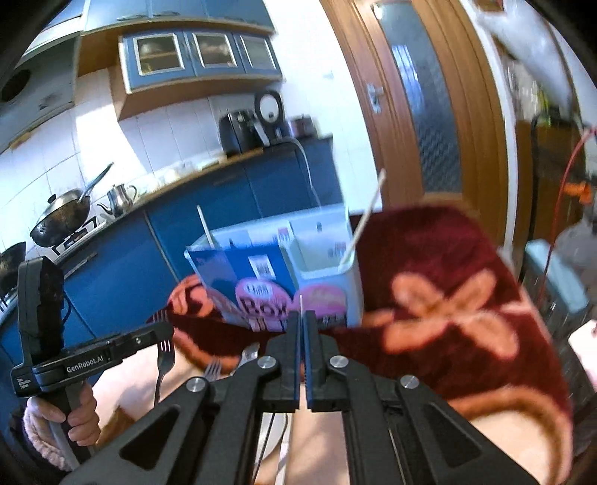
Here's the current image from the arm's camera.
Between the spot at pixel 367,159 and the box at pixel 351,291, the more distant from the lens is the spot at pixel 367,159.
